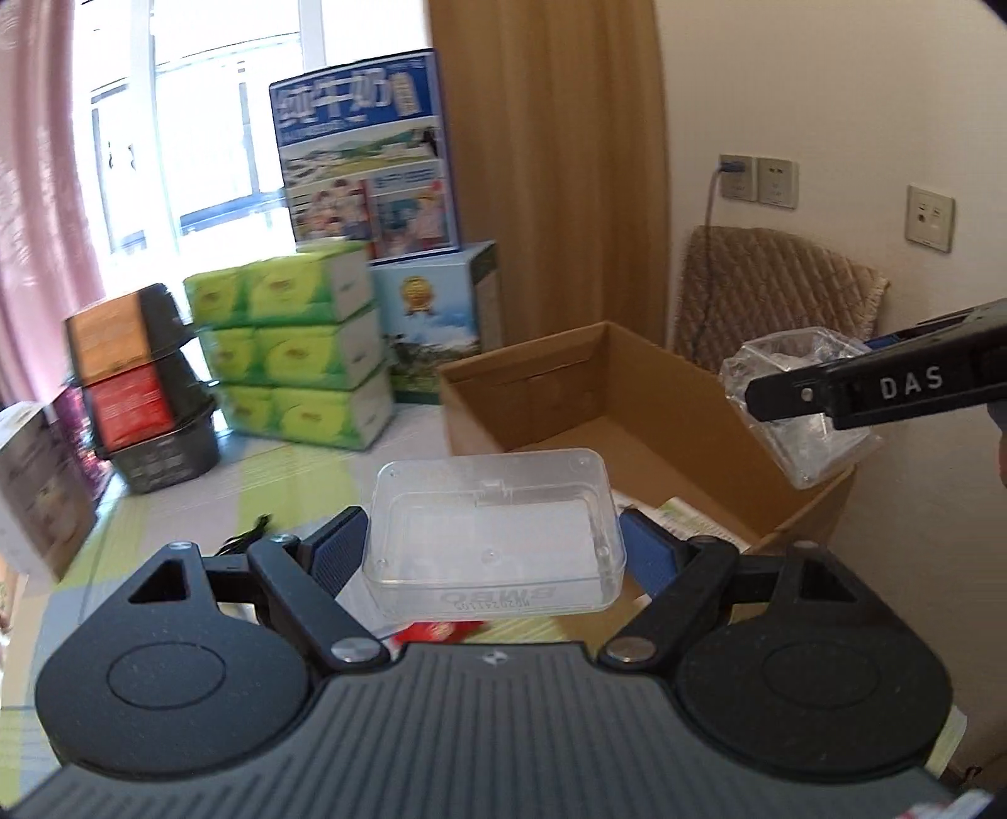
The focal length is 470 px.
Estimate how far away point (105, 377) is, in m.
0.431
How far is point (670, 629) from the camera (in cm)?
6.4
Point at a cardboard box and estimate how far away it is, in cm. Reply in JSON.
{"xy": [599, 388], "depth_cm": 57.1}
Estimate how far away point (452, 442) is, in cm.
50.4
